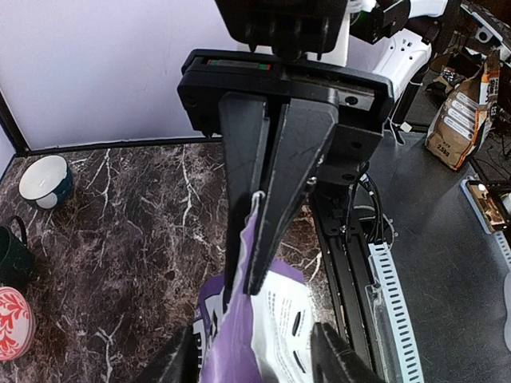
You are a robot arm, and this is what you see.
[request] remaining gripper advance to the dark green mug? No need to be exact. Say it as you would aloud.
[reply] Seven inches.
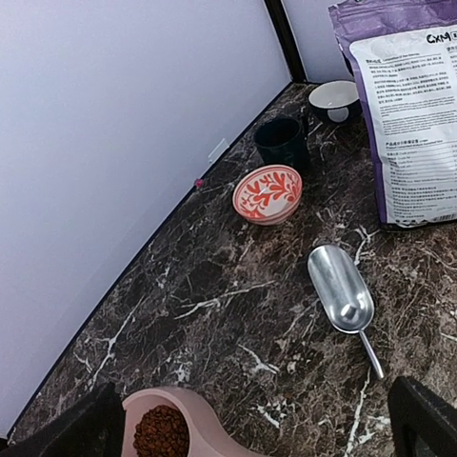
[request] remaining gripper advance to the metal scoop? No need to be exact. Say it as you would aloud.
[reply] Ten inches.
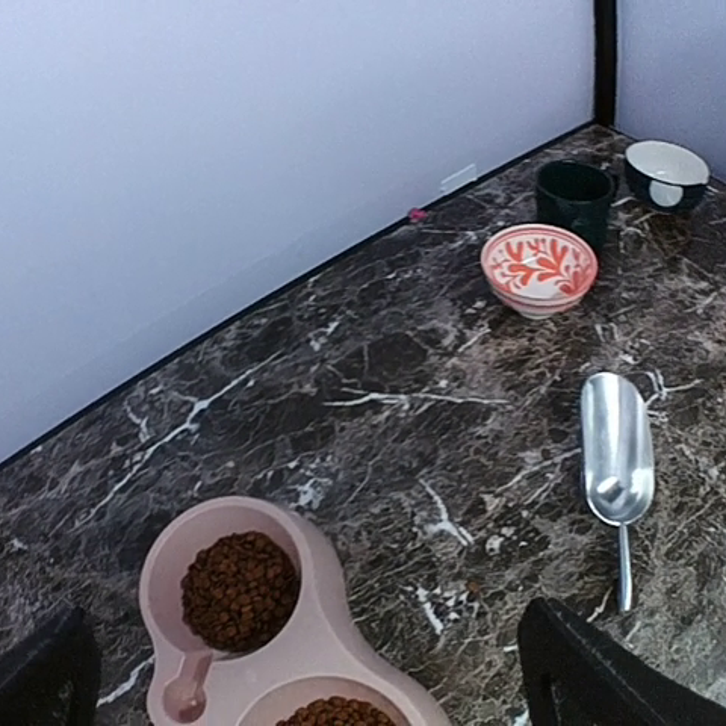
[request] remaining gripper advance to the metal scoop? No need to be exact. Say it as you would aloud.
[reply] Eight inches.
